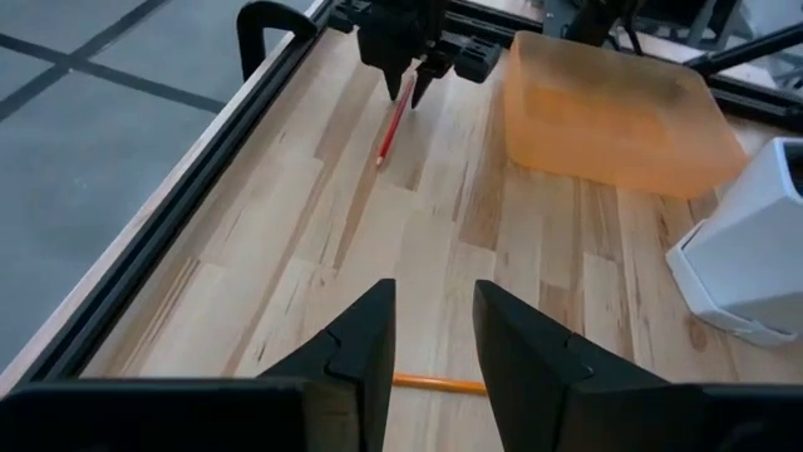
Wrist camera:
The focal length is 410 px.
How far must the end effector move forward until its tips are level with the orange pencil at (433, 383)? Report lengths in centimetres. 15.3 cm or so.
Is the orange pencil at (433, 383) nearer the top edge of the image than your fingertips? No.
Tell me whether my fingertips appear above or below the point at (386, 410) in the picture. The fingertips appear above the point at (386, 410) in the picture.
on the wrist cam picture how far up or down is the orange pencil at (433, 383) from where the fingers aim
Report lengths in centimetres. It's 16.0 cm down.
